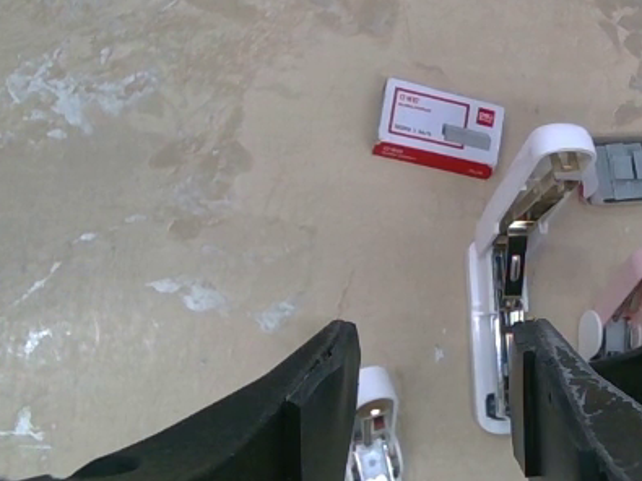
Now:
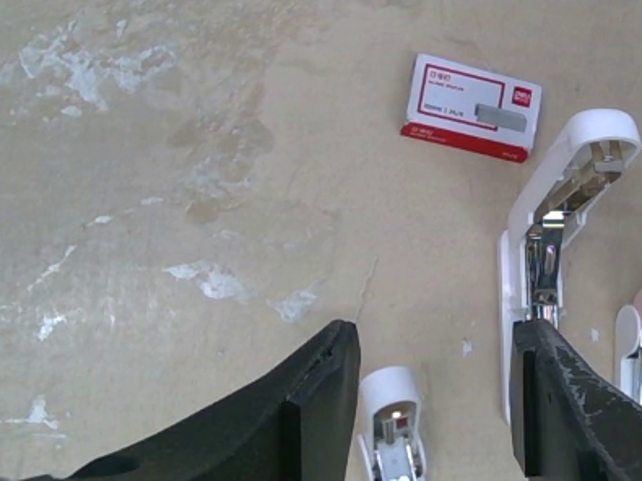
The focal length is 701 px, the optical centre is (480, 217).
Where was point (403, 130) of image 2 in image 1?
[375, 150]
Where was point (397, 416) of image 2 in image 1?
[375, 416]
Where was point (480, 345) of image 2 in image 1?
[451, 351]
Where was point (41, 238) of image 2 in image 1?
[27, 255]
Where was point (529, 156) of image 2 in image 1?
[493, 173]
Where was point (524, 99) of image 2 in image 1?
[487, 120]
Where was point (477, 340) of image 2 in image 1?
[448, 347]
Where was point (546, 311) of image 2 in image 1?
[514, 316]
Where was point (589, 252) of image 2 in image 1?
[550, 262]
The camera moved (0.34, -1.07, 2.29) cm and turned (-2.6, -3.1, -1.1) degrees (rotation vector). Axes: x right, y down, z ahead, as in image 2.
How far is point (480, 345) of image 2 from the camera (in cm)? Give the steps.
Same point in image 1: (451, 351)
Lens distortion: small
With the camera's turn undone = (451, 351) rotated by (2.6, 3.1, 1.1) degrees = (487, 318)
Parallax in y = 318 - 345 = -27 px
Pixels from centre = 318 - 217 = 101 px
Depth = (focal length × move down - pixels from centre × move ahead) / parallax = (701 × (-1.07) - 101 × 2.29) / (-27) = (-750.07 - 231.29) / (-27) = -981.36 / (-27) = 36.3 cm
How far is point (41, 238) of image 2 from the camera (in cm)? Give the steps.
Same point in image 1: (27, 255)
Lens distortion: small
With the camera's turn undone = (27, 255) rotated by (2.6, 3.1, 1.1) degrees = (79, 214)
Parallax in x = 79 - 41 = 38 px
Pixels from centre = 79 - 480 = -401 px
Depth = (focal length × move right - pixels from centre × move ahead) / parallax = (701 × 0.34 - (-401) × 2.29) / 38 = (238.34 - (-918.29)) / 38 = 1156.63 / 38 = 30.4 cm
